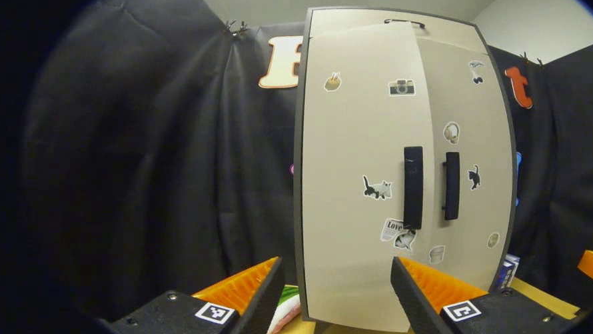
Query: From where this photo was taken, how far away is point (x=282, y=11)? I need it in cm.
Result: It's roughly 81.6 cm from the lens.
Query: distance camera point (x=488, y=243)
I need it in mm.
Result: 294 mm.
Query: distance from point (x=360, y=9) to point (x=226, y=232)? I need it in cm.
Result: Close to 96.2 cm.
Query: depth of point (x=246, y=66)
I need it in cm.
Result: 82.5 cm, roughly.
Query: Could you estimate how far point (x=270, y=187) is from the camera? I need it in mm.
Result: Roughly 799 mm.
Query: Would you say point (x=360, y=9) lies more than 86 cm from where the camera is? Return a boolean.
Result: False
